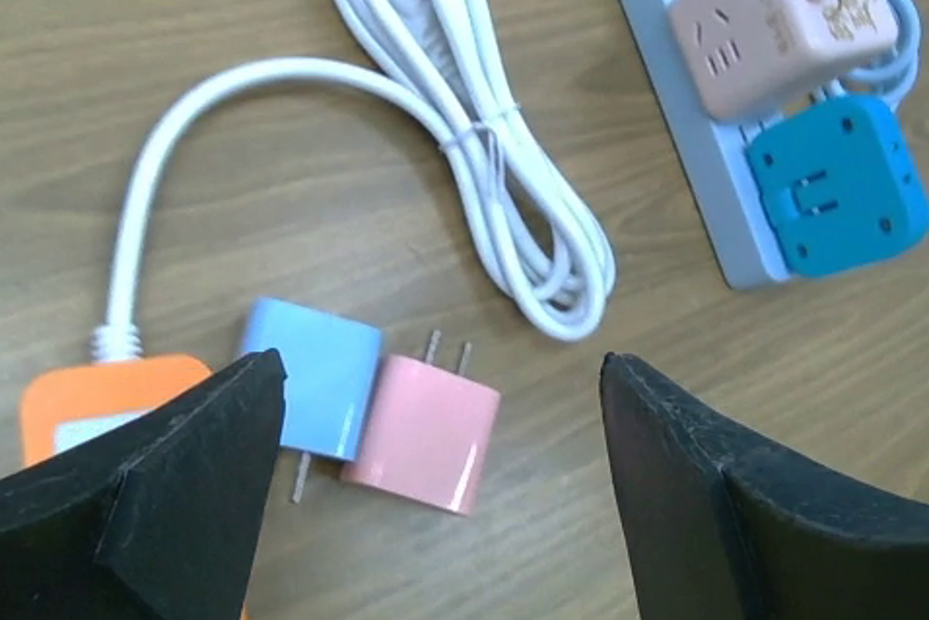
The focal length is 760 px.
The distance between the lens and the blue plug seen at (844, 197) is 28.8 centimeters.
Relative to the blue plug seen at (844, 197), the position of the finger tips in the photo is lower.
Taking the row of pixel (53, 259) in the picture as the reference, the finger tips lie below it.
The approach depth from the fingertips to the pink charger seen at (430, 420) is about 3.7 centimeters.
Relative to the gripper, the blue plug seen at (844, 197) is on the right.
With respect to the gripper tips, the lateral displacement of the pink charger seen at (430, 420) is 0.7 centimeters left.
